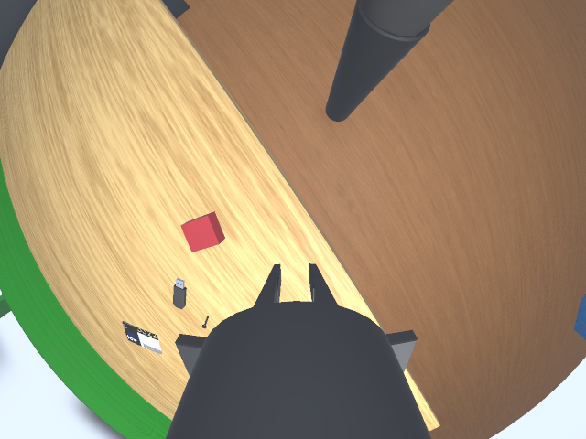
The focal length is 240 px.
Judging by depth only, is the plug at pixel (179, 294) nearer to the viewer than the card at pixel (142, 337)? Reply YES or NO.
YES
Judging by depth only, is point (70, 261) nearer to the viewer than the block at pixel (203, 232)? Reply YES or NO.
NO
Judging by depth only, is point (131, 303) nearer to the viewer than point (200, 207)? Reply YES or NO.
NO
Judging by depth only, is point (31, 268) nearer to the viewer than point (513, 310)? Reply YES or NO.
YES
Judging by depth only, is point (194, 25) nearer to the viewer than point (119, 219)? Reply YES or NO.
NO
What's the length of the vector from the card at pixel (142, 337) to the plug at pixel (179, 294) (cm)? Just the number.
17.7
distance from point (70, 261) to the block at pixel (203, 232) (cm)? Just the number.
35.8
